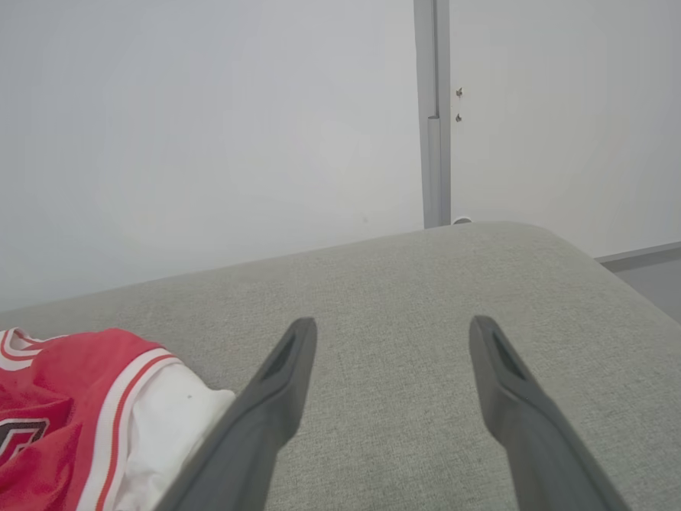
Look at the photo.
**What distance separates the surface at (639,200) from the camera?**
737 mm

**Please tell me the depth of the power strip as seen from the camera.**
No power strip in view

**between the surface at (532,237) and the surface at (350,24) which is further from camera**
The surface at (350,24)

